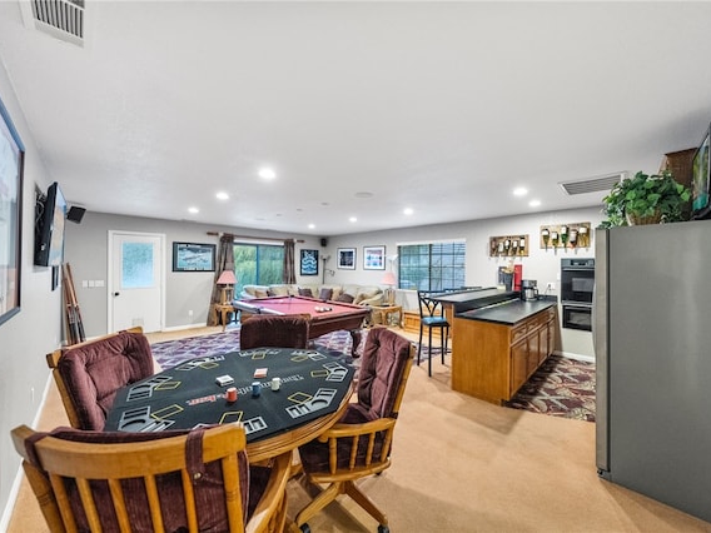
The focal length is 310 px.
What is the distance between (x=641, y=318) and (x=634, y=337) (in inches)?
5.2

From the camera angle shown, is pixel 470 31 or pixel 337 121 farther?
pixel 337 121

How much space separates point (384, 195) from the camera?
4.09 m

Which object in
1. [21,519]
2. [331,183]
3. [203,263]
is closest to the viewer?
[21,519]

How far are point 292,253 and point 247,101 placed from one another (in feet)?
22.5

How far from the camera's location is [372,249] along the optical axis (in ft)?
26.8

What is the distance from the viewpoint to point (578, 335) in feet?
15.4

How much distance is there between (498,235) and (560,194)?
186 centimetres

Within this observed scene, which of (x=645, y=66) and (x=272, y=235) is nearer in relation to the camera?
(x=645, y=66)

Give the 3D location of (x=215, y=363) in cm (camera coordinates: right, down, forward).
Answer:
(-96, 67, 218)

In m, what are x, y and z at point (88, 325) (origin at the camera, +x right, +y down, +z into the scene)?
(-4.96, 1.11, 5.96)

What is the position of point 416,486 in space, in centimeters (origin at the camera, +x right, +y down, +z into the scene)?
(41, 145, 202)

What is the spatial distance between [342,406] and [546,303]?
438cm

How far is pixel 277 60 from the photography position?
147cm

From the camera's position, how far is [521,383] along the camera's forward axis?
3.39 metres

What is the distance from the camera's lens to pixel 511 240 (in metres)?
5.46

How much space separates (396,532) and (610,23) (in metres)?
2.57

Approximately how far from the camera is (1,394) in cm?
170

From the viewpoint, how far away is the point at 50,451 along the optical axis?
0.81 metres

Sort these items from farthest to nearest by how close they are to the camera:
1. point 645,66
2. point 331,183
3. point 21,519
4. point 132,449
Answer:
point 331,183 > point 21,519 > point 645,66 > point 132,449

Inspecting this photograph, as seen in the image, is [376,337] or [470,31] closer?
[470,31]

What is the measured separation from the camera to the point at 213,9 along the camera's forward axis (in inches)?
46.6

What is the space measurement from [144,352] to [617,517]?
312cm
